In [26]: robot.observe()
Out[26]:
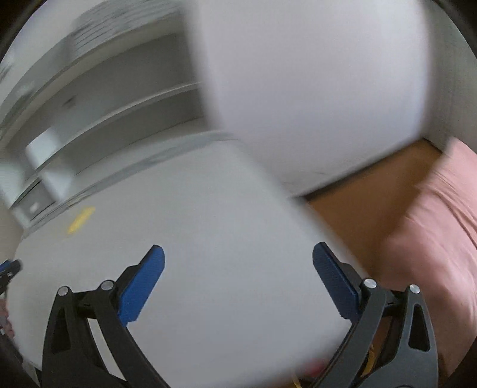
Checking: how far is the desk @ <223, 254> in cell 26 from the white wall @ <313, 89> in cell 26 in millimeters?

772 mm

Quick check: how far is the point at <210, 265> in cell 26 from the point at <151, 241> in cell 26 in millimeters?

87 mm

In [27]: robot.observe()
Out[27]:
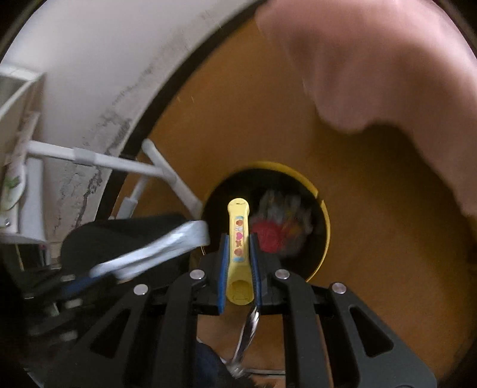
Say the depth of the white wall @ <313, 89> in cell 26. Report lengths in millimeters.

649 mm

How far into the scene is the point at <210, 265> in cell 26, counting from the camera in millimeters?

177 mm

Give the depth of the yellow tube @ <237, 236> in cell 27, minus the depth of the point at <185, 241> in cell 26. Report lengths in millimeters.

-68 mm

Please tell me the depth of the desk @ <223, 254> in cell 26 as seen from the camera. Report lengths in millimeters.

185 mm

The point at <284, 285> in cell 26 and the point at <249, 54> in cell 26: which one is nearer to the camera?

the point at <284, 285> in cell 26

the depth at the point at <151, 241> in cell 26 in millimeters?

208 mm

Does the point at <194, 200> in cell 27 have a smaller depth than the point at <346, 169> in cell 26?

yes

